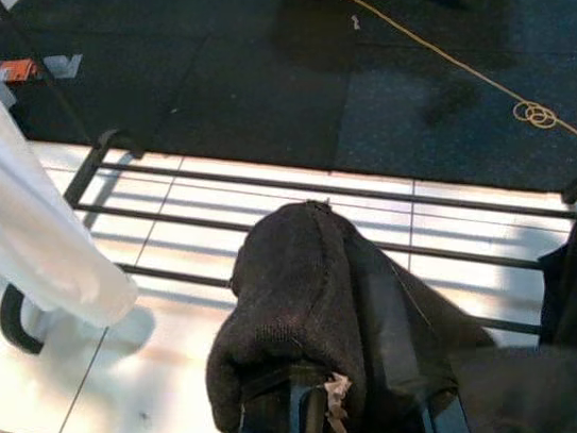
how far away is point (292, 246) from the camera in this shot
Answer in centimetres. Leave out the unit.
8.5
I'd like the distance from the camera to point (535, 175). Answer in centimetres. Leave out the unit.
88.7
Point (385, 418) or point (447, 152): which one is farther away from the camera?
point (447, 152)
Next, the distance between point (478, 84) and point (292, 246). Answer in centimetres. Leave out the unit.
110.5
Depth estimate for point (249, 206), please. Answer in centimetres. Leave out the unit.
93.8
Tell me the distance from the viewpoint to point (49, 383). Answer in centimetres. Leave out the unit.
79.5
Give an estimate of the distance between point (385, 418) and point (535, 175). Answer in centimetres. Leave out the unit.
96.7
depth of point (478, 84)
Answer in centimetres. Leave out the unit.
103.5
